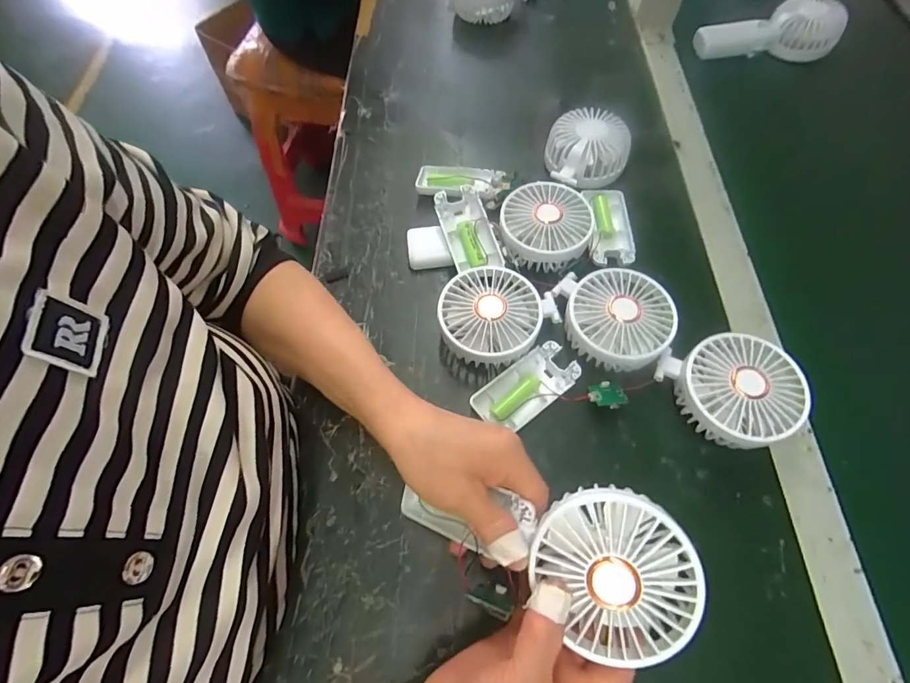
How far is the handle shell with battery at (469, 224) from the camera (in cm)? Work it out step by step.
Edges: (463, 187), (491, 266)
True span ≈ 8.0 cm
Apparent span = sqrt((491 - 463)^2 + (266 - 187)^2) = 84 px
Focal length ≈ 440 px
Depth = focal length * true span / apparent span = 440 * 8.0 / 84 = 41.9 cm
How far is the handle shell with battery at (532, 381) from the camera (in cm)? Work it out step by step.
Edges: (477, 415), (561, 347)
True span ≈ 9.1 cm
Apparent span = sqrt((561 - 477)^2 + (415 - 347)^2) = 108 px
Depth = focal length * true span / apparent span = 440 * 9.1 / 108 = 37.1 cm
